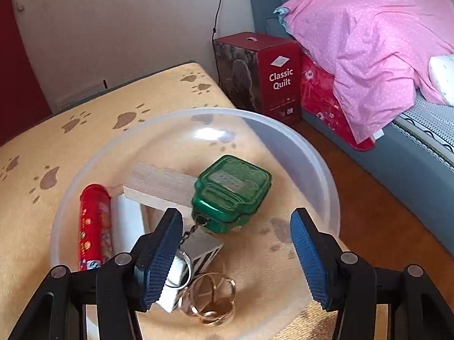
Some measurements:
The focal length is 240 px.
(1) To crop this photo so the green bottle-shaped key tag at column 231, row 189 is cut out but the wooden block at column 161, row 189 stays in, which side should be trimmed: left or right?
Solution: right
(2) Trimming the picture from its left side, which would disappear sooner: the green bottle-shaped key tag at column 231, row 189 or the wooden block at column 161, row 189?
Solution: the wooden block
